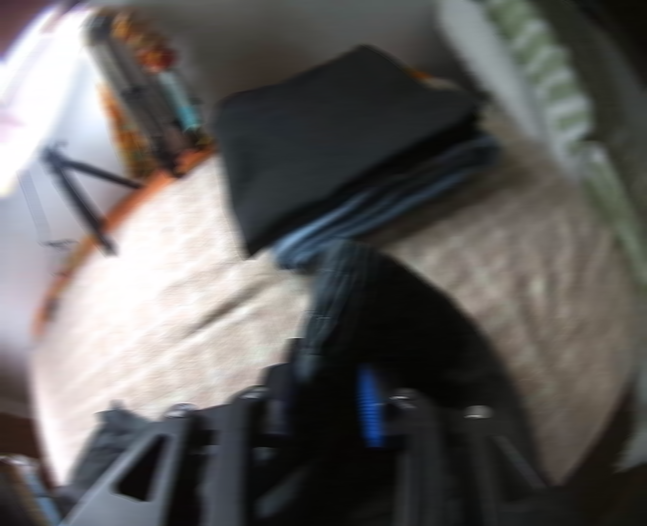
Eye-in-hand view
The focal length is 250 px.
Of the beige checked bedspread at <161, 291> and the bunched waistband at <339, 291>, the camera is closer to the bunched waistband.
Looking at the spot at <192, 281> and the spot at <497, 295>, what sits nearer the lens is the spot at <497, 295>.
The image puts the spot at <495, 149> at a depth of 6.9 inches.
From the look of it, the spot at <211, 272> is 9.1 inches from the camera.
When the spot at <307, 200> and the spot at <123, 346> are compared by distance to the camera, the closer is the spot at <307, 200>.
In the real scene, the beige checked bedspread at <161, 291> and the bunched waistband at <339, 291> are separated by 9.1 inches, point to point.
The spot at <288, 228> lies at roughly 7.4 inches from the camera.
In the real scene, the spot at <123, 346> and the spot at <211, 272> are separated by 6.2 inches, point to point.
